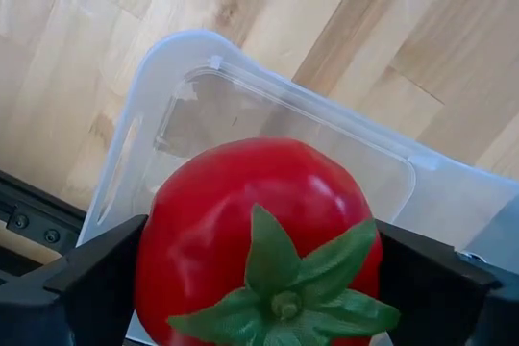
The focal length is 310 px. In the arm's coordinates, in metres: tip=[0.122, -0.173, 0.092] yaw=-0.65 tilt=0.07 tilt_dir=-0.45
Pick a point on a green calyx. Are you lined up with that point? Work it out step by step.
Green calyx: pixel (294, 307)
Spot straight below the gripper: (245, 230)
Offset right in the image: about 0.004 m
Offset up in the image: about 0.007 m (as if seen from straight overhead; perspective puts the point's pixel below the landing spot)
Image right, in the arm's axes = (cos(yaw), sin(yaw)) = (cos(-0.65), sin(-0.65)) = (0.796, -0.605)
Image up, in the arm's axes = (-sin(yaw), cos(yaw)) = (0.605, 0.796)
Move = offset right * image right + offset up * image up = 0.004 * (0.796, -0.605) + 0.007 * (0.605, 0.796) = (0.007, 0.003) m
Goal = tip + move = (0.122, -0.173) + (0.007, 0.003) = (0.129, -0.170) m
Length of the move = sqrt(0.007^2 + 0.003^2) = 0.008 m
Lined up (within 0.02 m)? 0.008 < 0.02, so yes
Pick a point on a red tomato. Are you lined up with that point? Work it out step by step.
Red tomato: pixel (270, 172)
Spot straight below the gripper: (245, 230)
Offset right in the image: about 0.001 m
Offset up in the image: about 0.030 m
Image right, in the arm's axes = (cos(yaw), sin(yaw)) = (cos(-0.65), sin(-0.65)) = (0.796, -0.605)
Image up, in the arm's axes = (-sin(yaw), cos(yaw)) = (0.605, 0.796)
Move = offset right * image right + offset up * image up = 0.001 * (0.796, -0.605) + 0.030 * (0.605, 0.796) = (0.019, 0.023) m
Goal = tip + move = (0.122, -0.173) + (0.019, 0.023) = (0.141, -0.150) m
Length of the move = sqrt(0.019^2 + 0.023^2) = 0.030 m
Lined up (within 0.02 m)? 0.030 >= 0.02, so no
